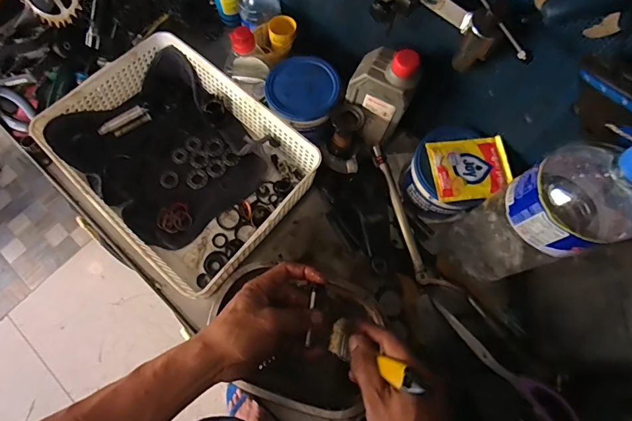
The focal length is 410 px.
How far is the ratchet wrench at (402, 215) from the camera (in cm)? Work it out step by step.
Opposite edges: (376, 145), (424, 284)
Actual span parallel to the image plane: about 20.3 cm
Apparent span = sqrt((424 - 376)^2 + (284 - 145)^2) = 147 px
Depth = focal length * actual span / apparent span = 410 * 20.3 / 147 = 56.6 cm
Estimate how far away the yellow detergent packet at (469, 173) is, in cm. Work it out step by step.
Opposite edges: (431, 173), (509, 164)
Actual span parallel to the image plane: about 9.9 cm
Apparent span = sqrt((509 - 431)^2 + (173 - 164)^2) = 79 px
Depth = focal length * actual span / apparent span = 410 * 9.9 / 79 = 51.4 cm
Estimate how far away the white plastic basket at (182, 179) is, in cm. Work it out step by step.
Opposite edges: (89, 76), (266, 235)
Actual span parallel to the image plane: about 33.3 cm
Apparent span = sqrt((266 - 89)^2 + (235 - 76)^2) = 238 px
Depth = focal length * actual span / apparent span = 410 * 33.3 / 238 = 57.4 cm
